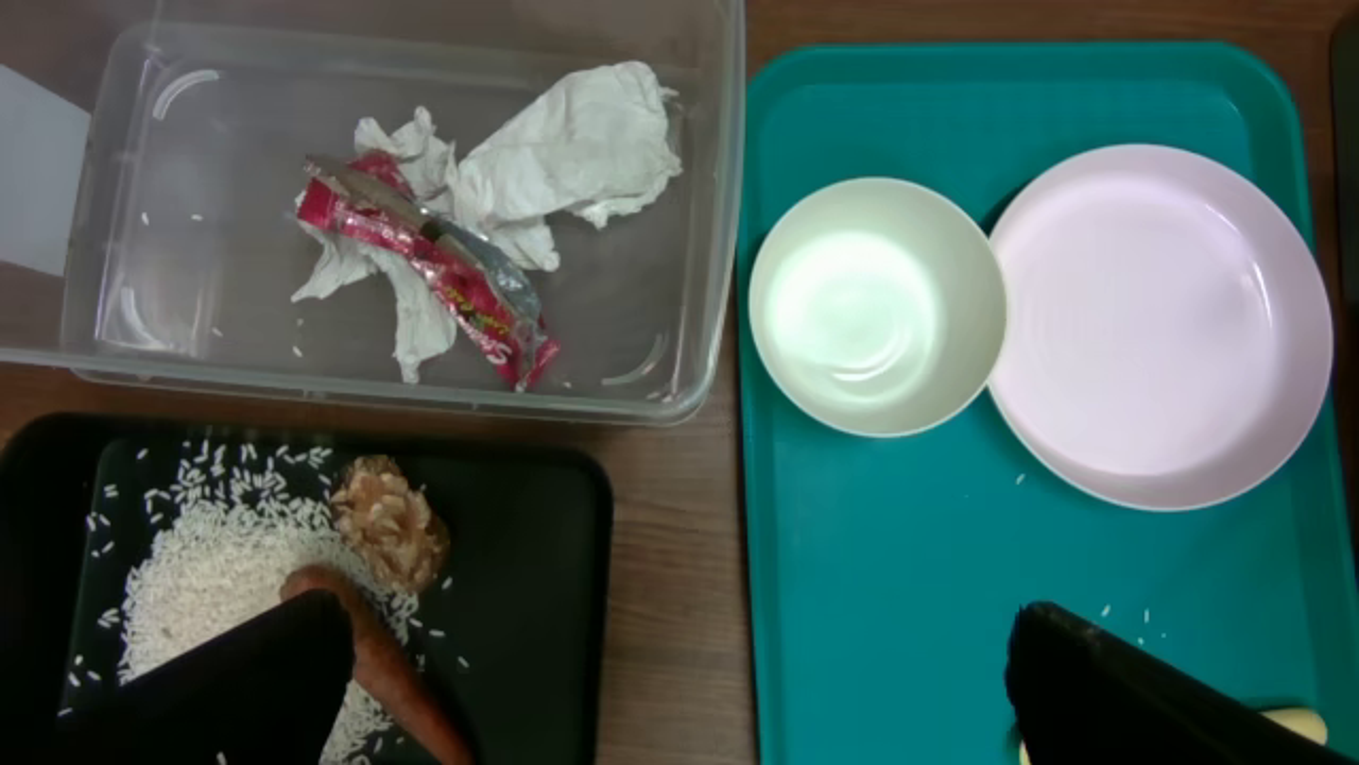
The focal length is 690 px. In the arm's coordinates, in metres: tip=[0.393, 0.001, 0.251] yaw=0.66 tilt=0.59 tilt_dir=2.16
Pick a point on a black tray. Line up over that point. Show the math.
Black tray: at (521, 500)
Where the gripper would land: (654, 515)
Error right in the image: about -0.066 m
Error up in the image: about 0.007 m
Image right, in the arm's axes = (cos(yaw), sin(yaw)) = (cos(0.66), sin(0.66)) = (0.790, 0.613)
Image up, in the arm's axes = (-sin(yaw), cos(yaw)) = (-0.613, 0.790)
Move = error right * image right + error up * image up = -0.066 * (0.790, 0.613) + 0.007 * (-0.613, 0.790) = (-0.056, -0.035) m
Goal = tip + move = (0.393, 0.001) + (-0.056, -0.035) = (0.337, -0.034) m
Length of the move = sqrt((-0.056)^2 + (-0.035)^2) = 0.066 m
Lined up before moving (within 0.02 m)? 0.066 >= 0.02, so no
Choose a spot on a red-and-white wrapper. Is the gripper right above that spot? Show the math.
Red-and-white wrapper: at (328, 211)
Where the gripper would land: (654, 515)
Error right in the image: about -0.150 m
Error up in the image: about 0.135 m
Image right, in the arm's axes = (cos(yaw), sin(yaw)) = (cos(0.66), sin(0.66)) = (0.790, 0.613)
Image up, in the arm's axes = (-sin(yaw), cos(yaw)) = (-0.613, 0.790)
Move = error right * image right + error up * image up = -0.150 * (0.790, 0.613) + 0.135 * (-0.613, 0.790) = (-0.201, 0.015) m
Goal = tip + move = (0.393, 0.001) + (-0.201, 0.015) = (0.192, 0.016) m
Length of the move = sqrt((-0.201)^2 + 0.015^2) = 0.202 m
Lined up (within 0.02 m)? 0.202 >= 0.02, so no
